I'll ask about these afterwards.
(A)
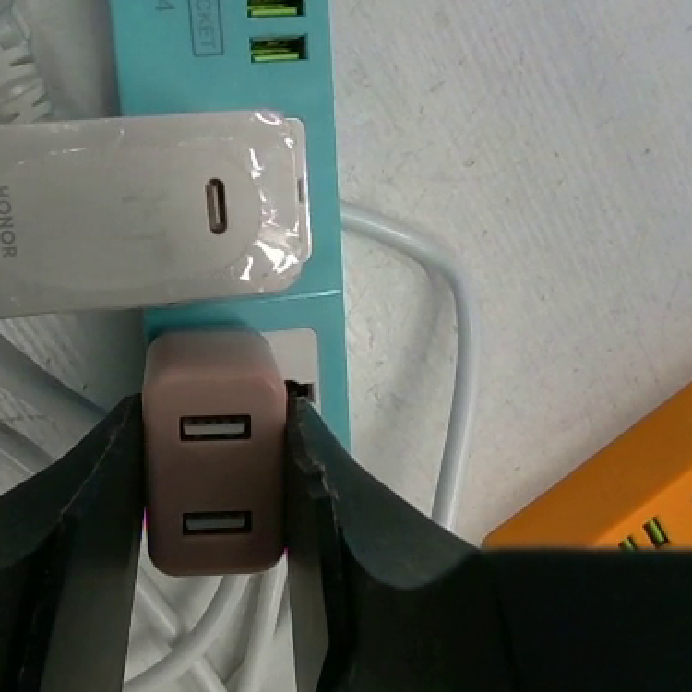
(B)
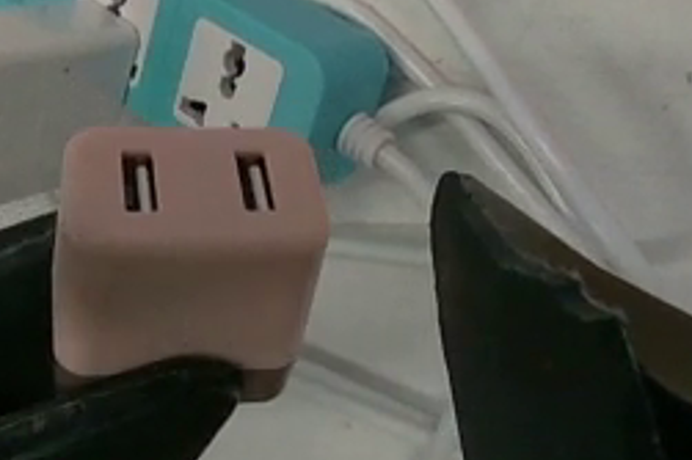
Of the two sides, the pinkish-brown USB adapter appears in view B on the left.
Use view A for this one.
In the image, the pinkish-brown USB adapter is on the left.
